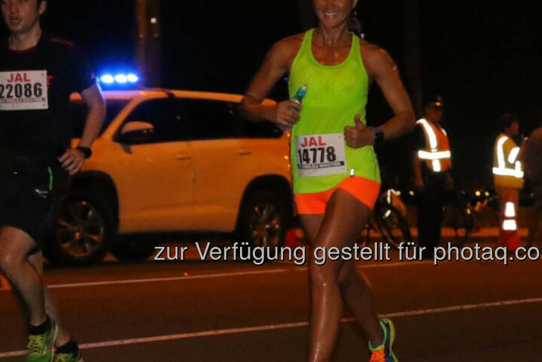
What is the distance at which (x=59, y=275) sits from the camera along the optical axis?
619 inches

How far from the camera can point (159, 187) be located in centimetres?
1745

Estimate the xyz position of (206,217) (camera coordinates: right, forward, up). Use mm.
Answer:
(-721, 17887, -410)

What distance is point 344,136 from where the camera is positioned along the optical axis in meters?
7.80

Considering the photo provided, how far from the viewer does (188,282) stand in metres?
14.9

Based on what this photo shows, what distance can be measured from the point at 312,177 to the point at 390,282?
293 inches

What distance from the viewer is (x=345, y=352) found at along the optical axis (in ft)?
33.5

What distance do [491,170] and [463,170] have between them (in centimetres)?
110

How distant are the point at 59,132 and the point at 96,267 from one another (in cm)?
833

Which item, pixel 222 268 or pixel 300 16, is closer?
pixel 222 268

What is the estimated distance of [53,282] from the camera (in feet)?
48.8

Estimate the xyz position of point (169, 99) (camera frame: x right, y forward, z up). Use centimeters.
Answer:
(-113, 1798, 91)

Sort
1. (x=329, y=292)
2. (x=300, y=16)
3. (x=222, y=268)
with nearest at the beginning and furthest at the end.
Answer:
1. (x=329, y=292)
2. (x=222, y=268)
3. (x=300, y=16)

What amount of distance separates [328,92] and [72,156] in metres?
1.52

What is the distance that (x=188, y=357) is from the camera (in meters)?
9.86

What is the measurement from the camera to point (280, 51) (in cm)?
806

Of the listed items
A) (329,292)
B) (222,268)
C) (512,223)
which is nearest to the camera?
(329,292)

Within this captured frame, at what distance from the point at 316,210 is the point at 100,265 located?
9544mm

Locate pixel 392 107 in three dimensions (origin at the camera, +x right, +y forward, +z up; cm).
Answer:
(61, 800, 37)

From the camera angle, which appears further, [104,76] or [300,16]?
[300,16]

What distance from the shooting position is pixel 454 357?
10.0 meters

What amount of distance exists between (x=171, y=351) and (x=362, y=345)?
4.31ft
